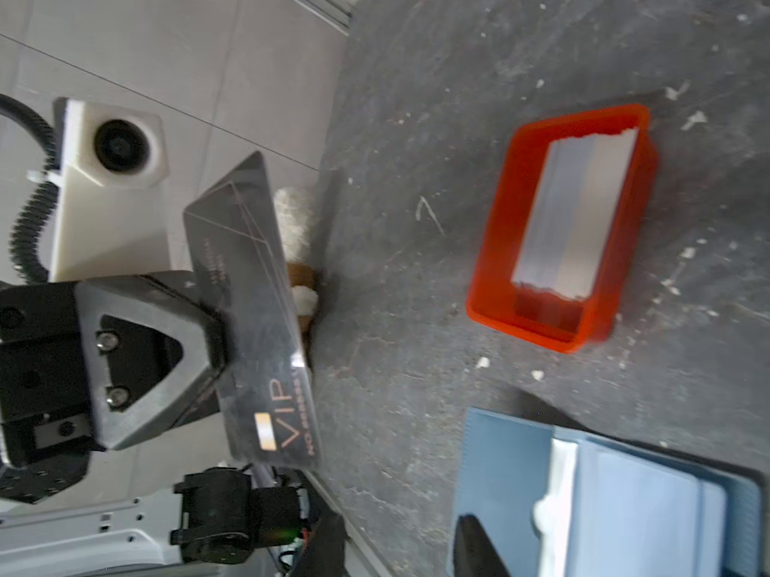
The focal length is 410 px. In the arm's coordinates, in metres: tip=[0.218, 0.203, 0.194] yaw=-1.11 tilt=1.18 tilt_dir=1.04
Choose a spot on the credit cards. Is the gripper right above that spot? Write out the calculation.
Credit cards: at (573, 213)
Spot straight below the gripper: (691, 509)
Offset right in the picture ≈ -0.008 m
Offset up in the picture ≈ 0.142 m
Picture right, in the arm's axes = (cos(yaw), sin(yaw)) = (cos(-1.11), sin(-1.11)) = (0.445, -0.896)
Picture up, in the arm's axes = (-sin(yaw), cos(yaw)) = (0.896, 0.445)
Move = offset right × picture right + offset up × picture up = -0.008 × (0.445, -0.896) + 0.142 × (0.896, 0.445) = (0.124, 0.070) m
Target = tip + move = (0.218, 0.203) + (0.124, 0.070) = (0.342, 0.273) m
Length of the move = √(0.124² + 0.070²) = 0.142 m
Lined up (within 0.02 m)? 0.142 ≥ 0.02, so no
